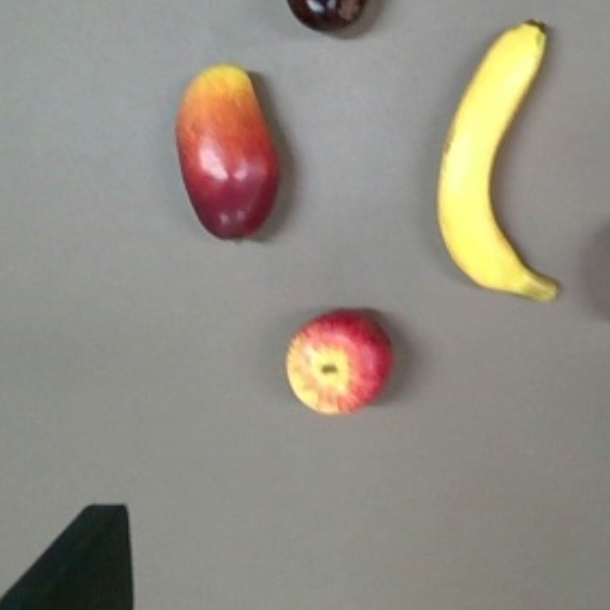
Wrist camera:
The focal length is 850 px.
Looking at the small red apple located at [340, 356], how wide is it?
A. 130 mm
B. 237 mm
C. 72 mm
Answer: C.
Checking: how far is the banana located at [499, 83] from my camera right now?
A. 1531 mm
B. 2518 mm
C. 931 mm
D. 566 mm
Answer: D.
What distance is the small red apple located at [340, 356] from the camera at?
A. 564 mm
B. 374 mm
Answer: A.
